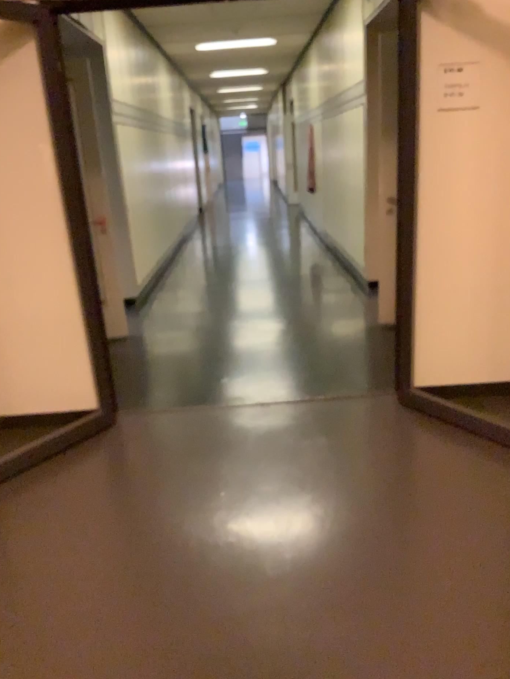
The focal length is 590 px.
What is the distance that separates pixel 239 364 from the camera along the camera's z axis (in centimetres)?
416

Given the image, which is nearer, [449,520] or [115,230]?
[449,520]

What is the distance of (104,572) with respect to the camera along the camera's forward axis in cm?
219

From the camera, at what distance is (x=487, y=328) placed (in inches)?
130

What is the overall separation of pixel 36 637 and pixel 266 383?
2.17m

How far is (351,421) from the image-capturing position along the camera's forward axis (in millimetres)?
3252

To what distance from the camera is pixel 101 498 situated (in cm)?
267

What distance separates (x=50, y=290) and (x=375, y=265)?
255 cm

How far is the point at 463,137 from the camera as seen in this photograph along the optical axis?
2978 mm

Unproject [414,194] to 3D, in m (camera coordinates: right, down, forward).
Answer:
(0.83, -0.75, 3.06)

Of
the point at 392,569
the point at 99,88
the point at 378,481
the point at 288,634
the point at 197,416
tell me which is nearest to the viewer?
the point at 288,634

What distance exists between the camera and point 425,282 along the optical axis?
320 cm

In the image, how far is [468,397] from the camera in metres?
3.31

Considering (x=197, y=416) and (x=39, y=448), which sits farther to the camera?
(x=197, y=416)

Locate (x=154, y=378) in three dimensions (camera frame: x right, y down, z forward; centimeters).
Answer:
(-69, 26, 403)

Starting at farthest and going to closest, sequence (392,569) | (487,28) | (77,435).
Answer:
(77,435) → (487,28) → (392,569)

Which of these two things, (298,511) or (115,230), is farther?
(115,230)

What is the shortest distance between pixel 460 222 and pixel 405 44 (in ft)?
3.03

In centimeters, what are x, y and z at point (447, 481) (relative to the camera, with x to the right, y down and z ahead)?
(85, 63, 260)

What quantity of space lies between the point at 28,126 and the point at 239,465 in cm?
198

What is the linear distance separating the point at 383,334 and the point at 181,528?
2.61m

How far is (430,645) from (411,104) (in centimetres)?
240

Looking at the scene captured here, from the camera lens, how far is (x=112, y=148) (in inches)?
194
